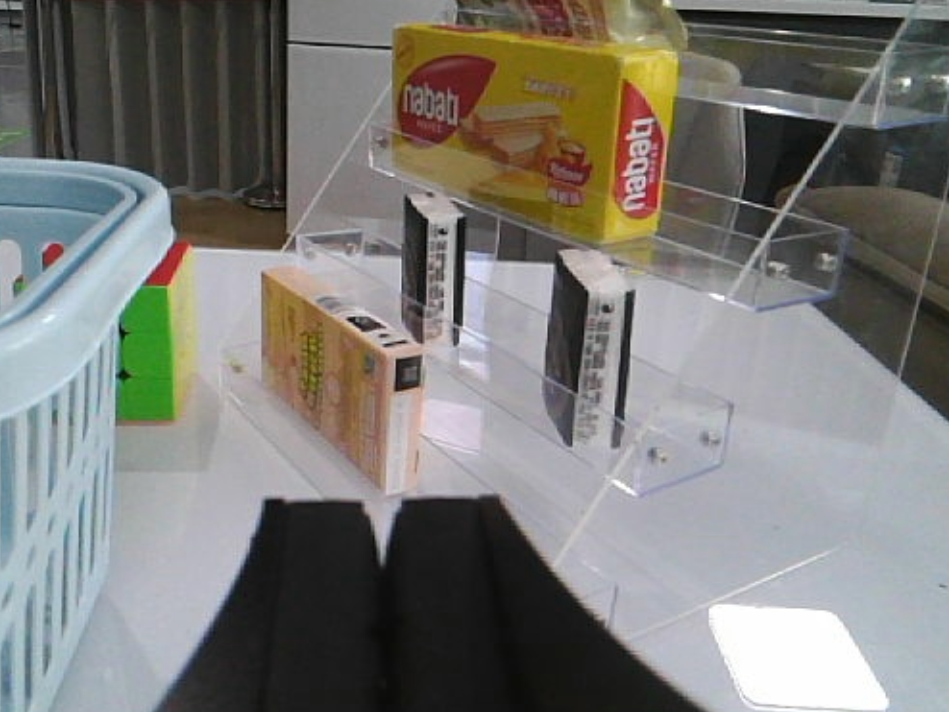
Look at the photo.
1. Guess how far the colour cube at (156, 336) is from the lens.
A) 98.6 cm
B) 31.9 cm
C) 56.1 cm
C) 56.1 cm
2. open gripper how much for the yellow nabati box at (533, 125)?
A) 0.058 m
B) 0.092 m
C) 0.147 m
B) 0.092 m
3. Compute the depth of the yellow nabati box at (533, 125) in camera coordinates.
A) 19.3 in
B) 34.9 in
A) 19.3 in
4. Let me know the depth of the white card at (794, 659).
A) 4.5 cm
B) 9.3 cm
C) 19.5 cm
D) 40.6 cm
D) 40.6 cm
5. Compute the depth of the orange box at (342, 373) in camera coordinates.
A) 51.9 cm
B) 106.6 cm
A) 51.9 cm
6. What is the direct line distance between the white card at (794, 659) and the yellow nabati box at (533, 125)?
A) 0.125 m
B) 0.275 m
B) 0.275 m
